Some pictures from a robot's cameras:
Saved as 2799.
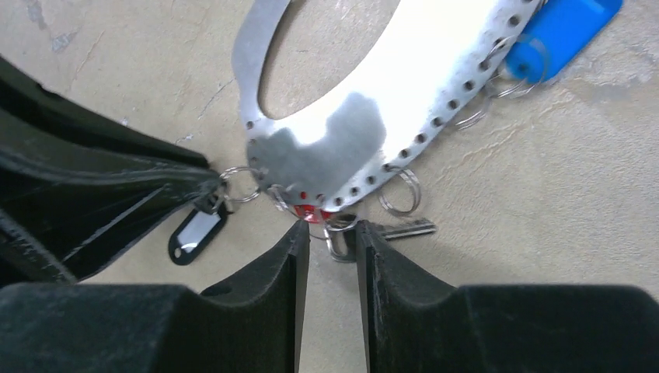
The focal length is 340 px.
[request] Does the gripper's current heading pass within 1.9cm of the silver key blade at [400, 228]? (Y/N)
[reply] N
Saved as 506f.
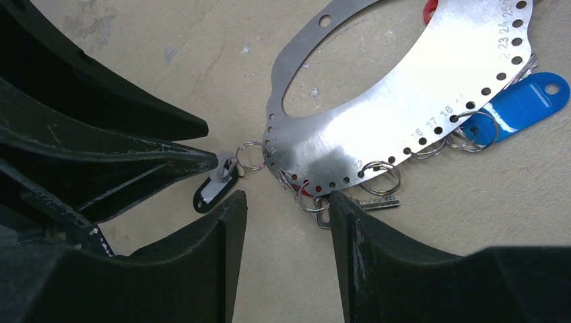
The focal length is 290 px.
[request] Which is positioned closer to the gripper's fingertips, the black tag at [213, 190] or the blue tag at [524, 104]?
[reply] The black tag
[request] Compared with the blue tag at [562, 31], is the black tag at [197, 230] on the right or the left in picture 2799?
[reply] Left
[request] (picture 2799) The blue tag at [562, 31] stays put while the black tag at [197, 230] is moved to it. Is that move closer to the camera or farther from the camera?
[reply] Closer
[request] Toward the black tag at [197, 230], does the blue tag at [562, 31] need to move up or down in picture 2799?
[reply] Down
